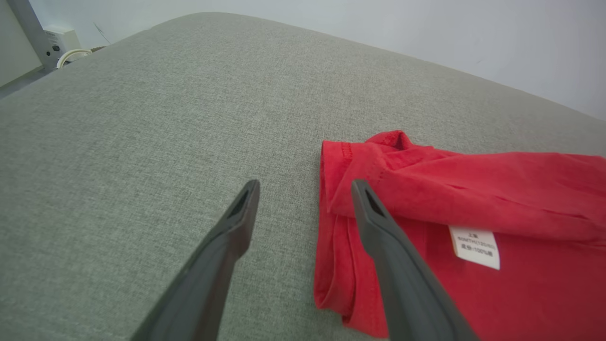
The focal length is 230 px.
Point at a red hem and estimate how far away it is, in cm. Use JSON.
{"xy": [332, 189], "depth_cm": 13.2}
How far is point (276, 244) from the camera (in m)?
0.130
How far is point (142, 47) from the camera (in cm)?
24.7
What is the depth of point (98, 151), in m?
0.147
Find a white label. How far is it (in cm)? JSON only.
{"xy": [475, 246], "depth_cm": 11.5}
